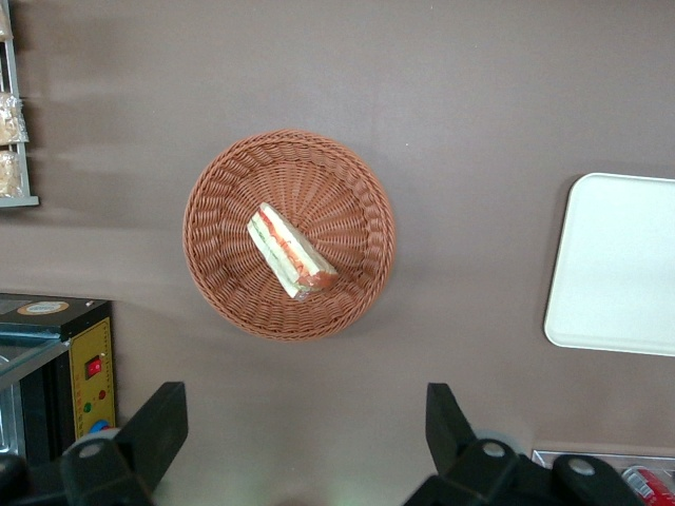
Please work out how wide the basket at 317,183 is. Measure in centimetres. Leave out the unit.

29.1

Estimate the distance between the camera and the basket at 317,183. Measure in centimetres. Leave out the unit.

58.8

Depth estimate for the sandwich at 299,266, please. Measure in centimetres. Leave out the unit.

50.8

